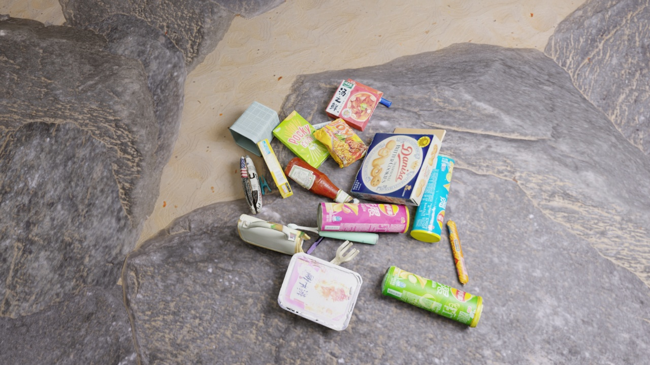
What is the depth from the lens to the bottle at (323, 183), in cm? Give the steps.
Opposite edges: (290, 159), (356, 203)
True span across the view ~ 20.2 cm
Span in pixels = sqrt((356 - 290)**2 + (203 - 159)**2) = 79 px
Focal length ~ 470 px
Distance from the camera = focal length * true span / span in pixels = 470 * 20.2 / 79 = 120.2 cm
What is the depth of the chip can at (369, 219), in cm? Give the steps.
Opposite edges: (317, 216), (409, 219)
True span across the view ~ 22.0 cm
Span in pixels = sqrt((409 - 317)**2 + (219 - 216)**2) = 92 px
Distance from the camera = focal length * true span / span in pixels = 470 * 22.0 / 92 = 112.4 cm
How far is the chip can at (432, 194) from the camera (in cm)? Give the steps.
Opposite edges: (447, 156), (423, 241)
True span across the view ~ 21.7 cm
Span in pixels = sqrt((447 - 423)**2 + (241 - 156)**2) = 88 px
Distance from the camera = focal length * true span / span in pixels = 470 * 21.7 / 88 = 115.9 cm
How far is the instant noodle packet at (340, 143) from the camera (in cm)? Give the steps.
Opposite edges: (326, 124), (357, 160)
True span across the view ~ 12.3 cm
Span in pixels = sqrt((357 - 326)**2 + (160 - 124)**2) = 48 px
Distance from the camera = focal length * true span / span in pixels = 470 * 12.3 / 48 = 120.4 cm
